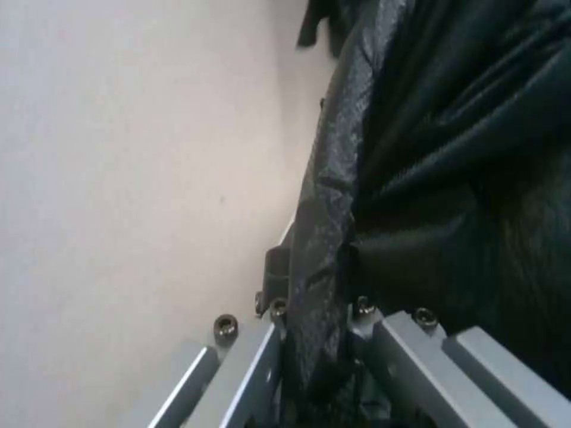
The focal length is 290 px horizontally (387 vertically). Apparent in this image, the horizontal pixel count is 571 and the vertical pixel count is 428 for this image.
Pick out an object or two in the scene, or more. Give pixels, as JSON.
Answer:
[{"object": "black film", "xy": [321, 238]}]

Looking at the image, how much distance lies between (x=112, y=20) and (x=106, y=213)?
0.138m

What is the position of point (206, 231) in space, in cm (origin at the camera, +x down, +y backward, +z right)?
(1.3, -34.5, -9.3)

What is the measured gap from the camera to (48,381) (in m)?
0.334

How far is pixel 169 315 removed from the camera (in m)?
0.368

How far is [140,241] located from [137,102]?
113mm

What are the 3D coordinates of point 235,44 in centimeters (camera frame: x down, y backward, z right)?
(-12.7, -28.5, -4.8)

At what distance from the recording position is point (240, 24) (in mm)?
279

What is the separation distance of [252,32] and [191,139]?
10.2 centimetres

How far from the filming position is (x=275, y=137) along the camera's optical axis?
1.097 ft

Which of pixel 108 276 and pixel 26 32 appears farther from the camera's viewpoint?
pixel 108 276

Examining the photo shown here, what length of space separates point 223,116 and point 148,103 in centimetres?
7.2

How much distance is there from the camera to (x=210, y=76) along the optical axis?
0.286 metres

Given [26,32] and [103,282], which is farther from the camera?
[103,282]

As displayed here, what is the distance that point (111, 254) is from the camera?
12.31 inches

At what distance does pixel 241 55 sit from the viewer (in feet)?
0.951

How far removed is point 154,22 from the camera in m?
0.254
